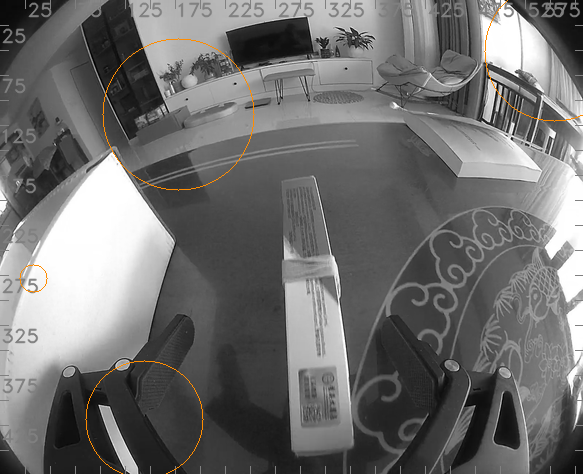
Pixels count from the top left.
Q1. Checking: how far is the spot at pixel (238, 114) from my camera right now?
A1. approx. 190.8 centimeters

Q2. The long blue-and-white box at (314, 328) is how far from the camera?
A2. approx. 8.3 centimeters

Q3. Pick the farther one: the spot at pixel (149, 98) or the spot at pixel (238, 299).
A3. the spot at pixel (149, 98)

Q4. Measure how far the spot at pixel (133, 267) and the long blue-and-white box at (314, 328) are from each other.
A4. approx. 12.5 centimeters

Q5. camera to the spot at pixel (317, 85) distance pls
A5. approx. 193.1 centimeters

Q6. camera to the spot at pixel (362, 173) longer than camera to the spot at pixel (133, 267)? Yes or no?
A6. yes

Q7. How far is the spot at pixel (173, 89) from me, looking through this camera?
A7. approx. 194.2 centimeters

